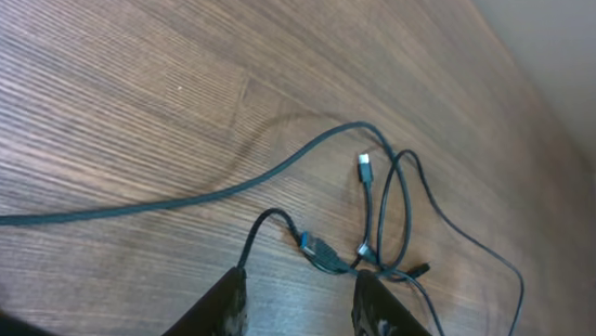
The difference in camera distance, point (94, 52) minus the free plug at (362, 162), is -12 cm.
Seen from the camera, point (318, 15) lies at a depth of 27 cm.
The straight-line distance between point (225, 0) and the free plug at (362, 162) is 16 cm.
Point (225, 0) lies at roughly 22 cm from the camera.
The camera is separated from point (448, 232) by 37 cm.
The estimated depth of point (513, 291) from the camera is 47 cm.
